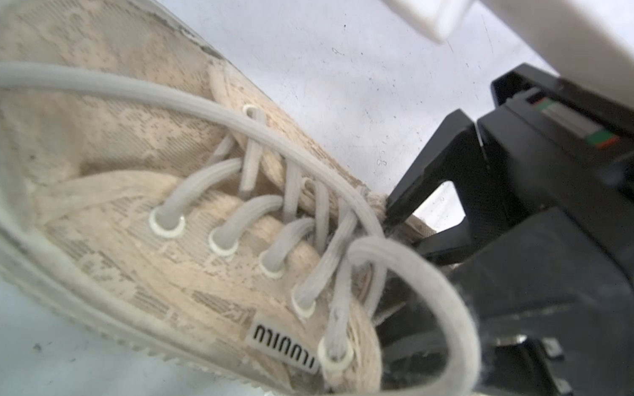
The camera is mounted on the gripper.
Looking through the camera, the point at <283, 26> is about 19 cm away.
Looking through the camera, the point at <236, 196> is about 10 cm away.
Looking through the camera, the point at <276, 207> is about 10 cm away.
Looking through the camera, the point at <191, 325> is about 8 cm away.
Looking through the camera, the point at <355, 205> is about 9 cm away.
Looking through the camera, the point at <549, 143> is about 7 cm away.
